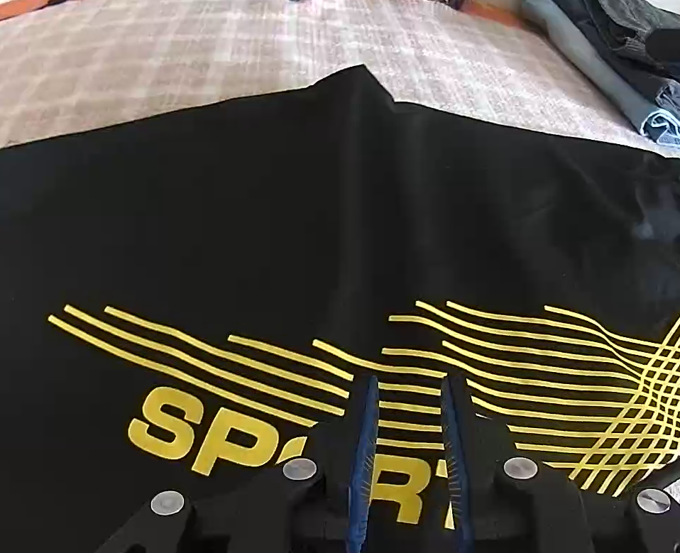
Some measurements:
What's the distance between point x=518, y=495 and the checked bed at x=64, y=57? 37.3 cm
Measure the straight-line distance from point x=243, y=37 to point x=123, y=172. 16.5 cm
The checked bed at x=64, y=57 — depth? 25.6 cm
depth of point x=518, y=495 6.6 cm
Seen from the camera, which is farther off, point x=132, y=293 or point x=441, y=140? Point x=441, y=140
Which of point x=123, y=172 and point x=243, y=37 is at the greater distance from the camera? Point x=243, y=37
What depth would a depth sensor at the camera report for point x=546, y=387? 16.0 cm
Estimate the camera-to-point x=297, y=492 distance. 7.4 cm
